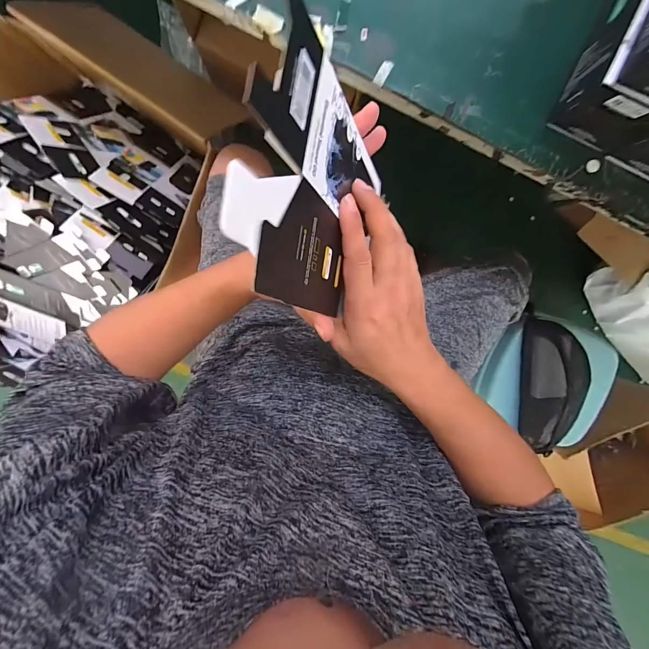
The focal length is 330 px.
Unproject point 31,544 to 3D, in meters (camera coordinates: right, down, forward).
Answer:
(-0.137, 0.103, 0.153)

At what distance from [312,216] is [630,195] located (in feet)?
1.285

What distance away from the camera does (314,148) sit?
0.628 feet

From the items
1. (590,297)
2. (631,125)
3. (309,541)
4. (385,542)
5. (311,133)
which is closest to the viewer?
(311,133)

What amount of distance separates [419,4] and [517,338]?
602 millimetres

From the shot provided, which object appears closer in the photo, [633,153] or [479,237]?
[633,153]

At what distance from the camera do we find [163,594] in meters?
0.167

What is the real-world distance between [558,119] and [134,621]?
515 millimetres

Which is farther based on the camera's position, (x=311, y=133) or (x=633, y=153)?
(x=633, y=153)

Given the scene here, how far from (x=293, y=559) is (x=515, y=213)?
1.266 m

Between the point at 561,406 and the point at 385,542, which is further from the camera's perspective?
the point at 561,406

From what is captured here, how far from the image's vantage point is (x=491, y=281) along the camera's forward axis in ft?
1.933

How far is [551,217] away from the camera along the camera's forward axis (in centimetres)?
109.2

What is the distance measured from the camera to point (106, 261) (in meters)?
0.573

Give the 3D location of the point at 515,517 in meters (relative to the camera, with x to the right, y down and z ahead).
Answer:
(0.186, 0.189, 0.319)

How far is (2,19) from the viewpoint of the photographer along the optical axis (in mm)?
561

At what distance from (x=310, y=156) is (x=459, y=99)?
249 mm

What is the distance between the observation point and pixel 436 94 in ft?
1.089

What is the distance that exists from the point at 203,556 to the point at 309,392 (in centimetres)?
19.7

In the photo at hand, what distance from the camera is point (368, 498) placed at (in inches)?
11.21

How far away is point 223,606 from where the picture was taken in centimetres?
17.0

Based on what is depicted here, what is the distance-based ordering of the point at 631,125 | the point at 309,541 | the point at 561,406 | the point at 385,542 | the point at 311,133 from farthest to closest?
the point at 561,406, the point at 631,125, the point at 385,542, the point at 309,541, the point at 311,133

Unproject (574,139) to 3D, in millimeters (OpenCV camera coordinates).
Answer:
(266, -198, 348)
